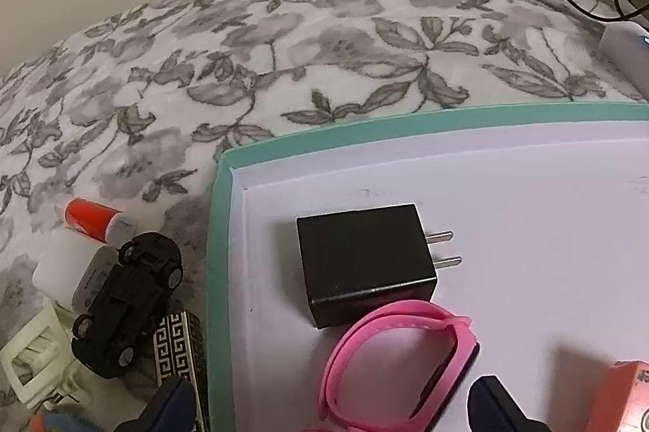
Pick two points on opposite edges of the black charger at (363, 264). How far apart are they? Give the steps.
Real span ≈ 5.0 cm
Edge pixels: (303, 274), (430, 254)
Apparent span = √((430 − 303)² + (274 − 254)²) = 129 px
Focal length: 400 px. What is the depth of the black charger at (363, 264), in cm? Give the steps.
Distance from the camera = focal length × real span / apparent span = 400 × 5.0 / 129 = 15.5 cm
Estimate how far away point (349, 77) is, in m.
0.231
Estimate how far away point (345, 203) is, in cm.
19.8
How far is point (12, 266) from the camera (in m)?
0.223
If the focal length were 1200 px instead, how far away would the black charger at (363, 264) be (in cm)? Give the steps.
Distance from the camera = focal length × real span / apparent span = 1200 × 5.0 / 129 = 46.5 cm
